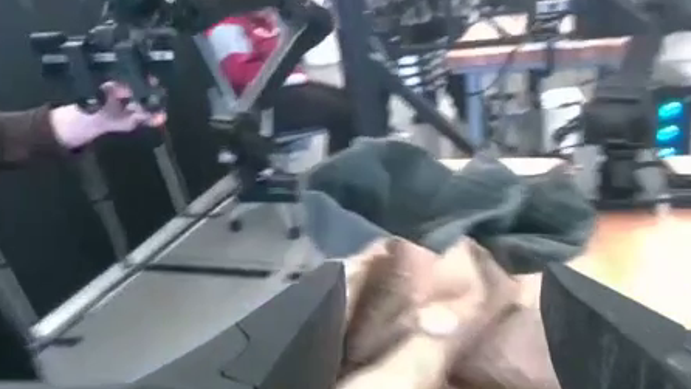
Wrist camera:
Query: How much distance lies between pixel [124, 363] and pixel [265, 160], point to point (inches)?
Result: approximately 53.6 inches
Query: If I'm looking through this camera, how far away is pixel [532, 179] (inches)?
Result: approximately 17.4 inches
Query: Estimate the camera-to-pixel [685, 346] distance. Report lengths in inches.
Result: approximately 2.5 inches
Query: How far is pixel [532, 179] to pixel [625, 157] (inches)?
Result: approximately 12.4 inches
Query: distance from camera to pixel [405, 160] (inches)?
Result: approximately 18.7 inches
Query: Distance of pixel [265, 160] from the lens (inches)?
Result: approximately 36.3 inches
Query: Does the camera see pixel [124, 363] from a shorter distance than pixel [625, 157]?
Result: no
